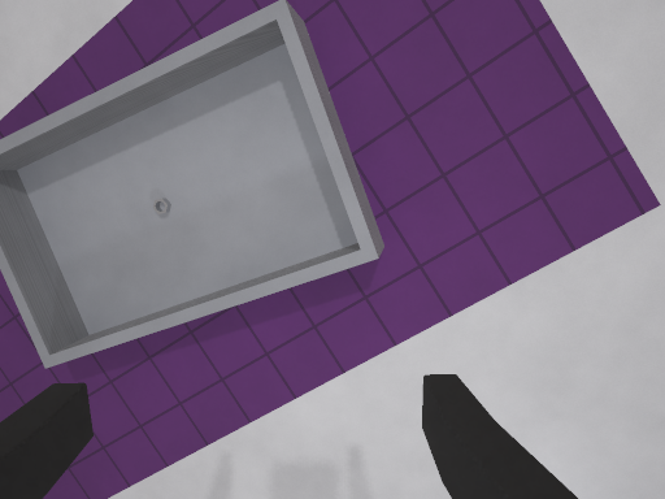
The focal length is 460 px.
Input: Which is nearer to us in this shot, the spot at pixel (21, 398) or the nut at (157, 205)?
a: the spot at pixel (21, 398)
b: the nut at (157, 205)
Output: b
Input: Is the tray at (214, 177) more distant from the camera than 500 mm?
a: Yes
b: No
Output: b
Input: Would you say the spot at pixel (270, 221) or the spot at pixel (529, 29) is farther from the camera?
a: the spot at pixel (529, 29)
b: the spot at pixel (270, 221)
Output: b
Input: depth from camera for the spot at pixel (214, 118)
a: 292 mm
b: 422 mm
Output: a
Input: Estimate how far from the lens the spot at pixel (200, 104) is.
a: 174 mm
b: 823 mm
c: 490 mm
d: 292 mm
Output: d
